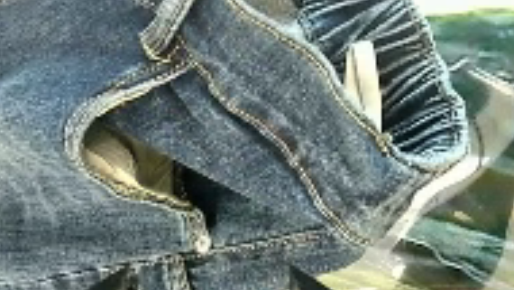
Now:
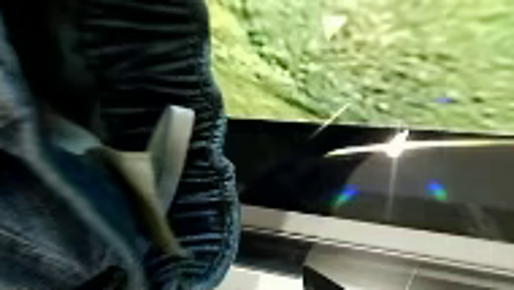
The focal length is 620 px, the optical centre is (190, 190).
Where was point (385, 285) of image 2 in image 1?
out of view
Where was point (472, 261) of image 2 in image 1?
out of view
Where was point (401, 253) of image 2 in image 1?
out of view
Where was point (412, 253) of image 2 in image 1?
out of view
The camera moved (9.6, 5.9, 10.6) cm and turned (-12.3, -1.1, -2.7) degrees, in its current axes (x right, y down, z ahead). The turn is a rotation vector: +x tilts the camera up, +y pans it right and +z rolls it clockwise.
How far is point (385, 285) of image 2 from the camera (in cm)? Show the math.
Match in image 1: out of view, so can't triangulate
Depth ≈ 26.2 cm
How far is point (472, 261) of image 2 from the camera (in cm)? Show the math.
Match in image 1: out of view, so can't triangulate
Depth ≈ 23.9 cm
